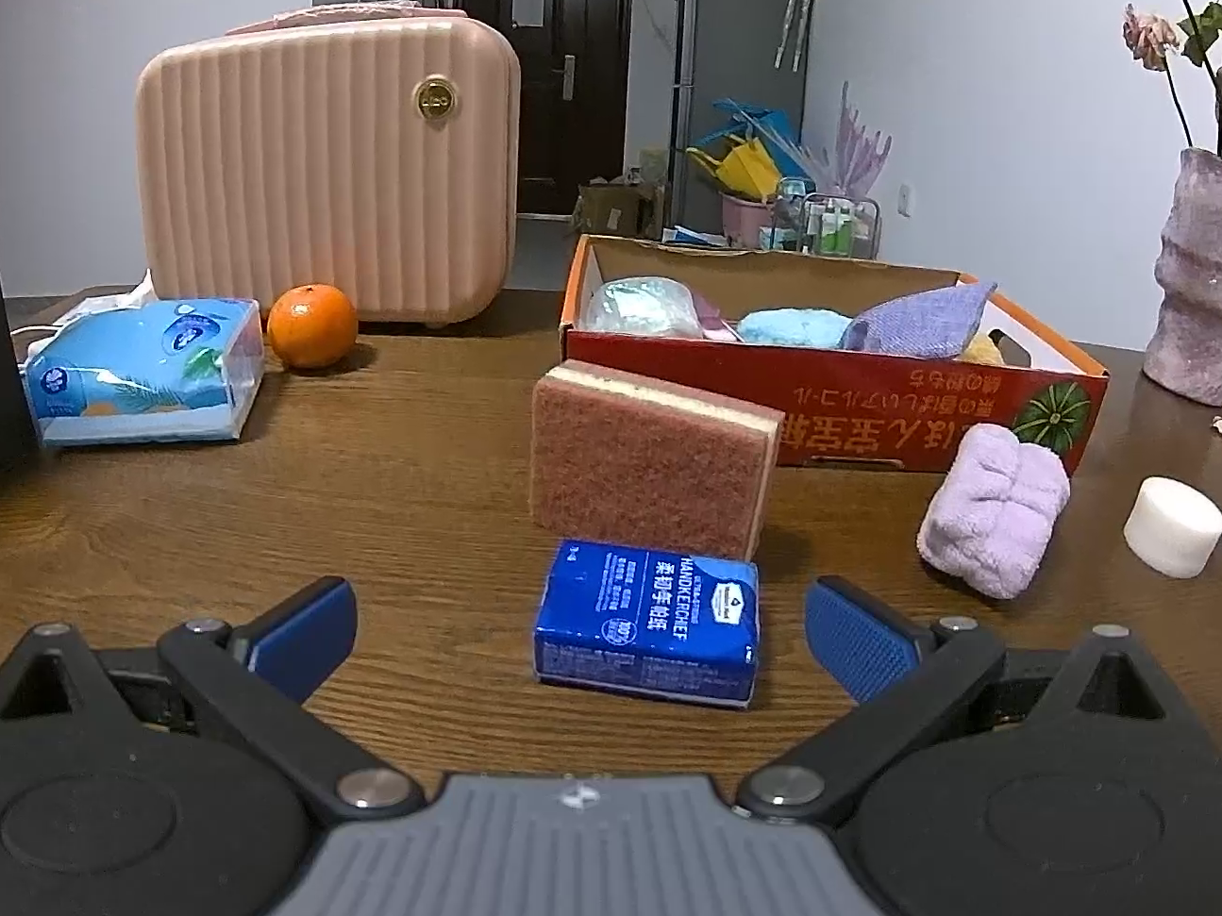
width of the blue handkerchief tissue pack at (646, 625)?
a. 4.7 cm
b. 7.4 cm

b.

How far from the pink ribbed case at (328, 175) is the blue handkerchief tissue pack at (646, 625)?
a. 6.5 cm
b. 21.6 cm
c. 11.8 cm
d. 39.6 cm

d.

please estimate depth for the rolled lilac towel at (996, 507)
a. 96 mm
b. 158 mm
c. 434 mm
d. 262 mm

d.

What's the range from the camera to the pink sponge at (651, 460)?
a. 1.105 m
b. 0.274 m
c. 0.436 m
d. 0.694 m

b.

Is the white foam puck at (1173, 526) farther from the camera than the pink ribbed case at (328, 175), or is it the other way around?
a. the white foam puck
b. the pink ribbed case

b.

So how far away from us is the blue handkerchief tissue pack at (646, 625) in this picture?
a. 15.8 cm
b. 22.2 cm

b.

